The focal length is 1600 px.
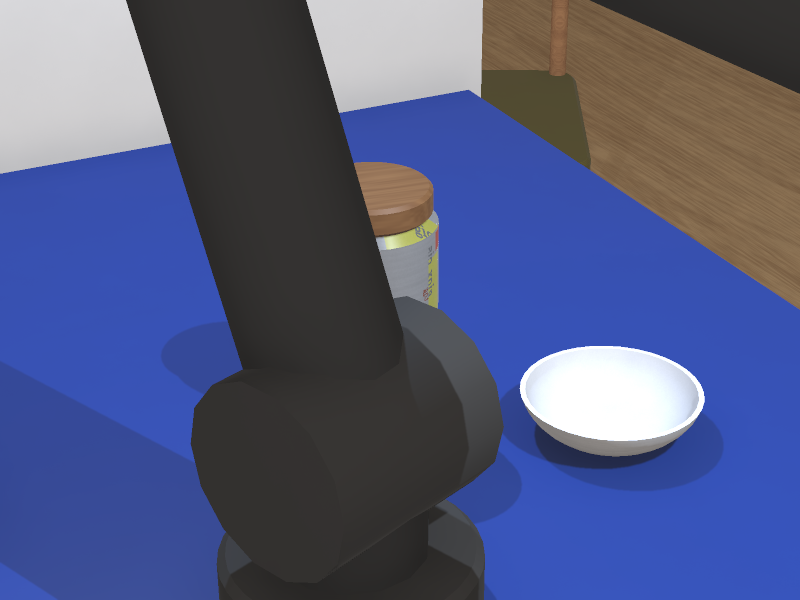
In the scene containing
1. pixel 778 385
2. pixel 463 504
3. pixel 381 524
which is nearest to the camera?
pixel 381 524

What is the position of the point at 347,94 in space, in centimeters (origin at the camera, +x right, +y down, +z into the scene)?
(-4.3, -16.9, 131.8)

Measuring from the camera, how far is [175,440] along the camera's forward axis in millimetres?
883

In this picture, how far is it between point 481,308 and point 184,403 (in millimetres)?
209

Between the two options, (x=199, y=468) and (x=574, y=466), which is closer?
(x=199, y=468)

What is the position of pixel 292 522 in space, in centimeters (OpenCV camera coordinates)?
(-4.5, 9.4, 67.3)

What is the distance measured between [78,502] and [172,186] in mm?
406

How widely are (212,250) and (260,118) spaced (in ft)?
0.209

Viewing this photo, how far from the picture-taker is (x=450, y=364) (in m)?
0.697

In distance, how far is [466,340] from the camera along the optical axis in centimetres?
70.8

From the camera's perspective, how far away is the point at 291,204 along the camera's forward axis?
2.140ft

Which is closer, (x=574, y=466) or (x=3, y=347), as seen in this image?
(x=574, y=466)

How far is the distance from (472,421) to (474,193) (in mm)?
495

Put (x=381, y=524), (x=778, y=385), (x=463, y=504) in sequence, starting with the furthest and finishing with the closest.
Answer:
(x=778, y=385) > (x=463, y=504) > (x=381, y=524)

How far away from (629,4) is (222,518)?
324mm

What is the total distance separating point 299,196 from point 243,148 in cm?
3.0

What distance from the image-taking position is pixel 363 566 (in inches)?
27.62

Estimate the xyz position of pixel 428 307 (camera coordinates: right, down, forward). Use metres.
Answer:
(0.013, 0.003, 0.719)

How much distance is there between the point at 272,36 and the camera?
64.2 centimetres

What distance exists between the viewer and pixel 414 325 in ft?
2.311

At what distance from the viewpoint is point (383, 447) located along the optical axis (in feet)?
2.171

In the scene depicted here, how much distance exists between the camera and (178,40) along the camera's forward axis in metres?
0.640

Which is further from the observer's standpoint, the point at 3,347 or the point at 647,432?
the point at 3,347
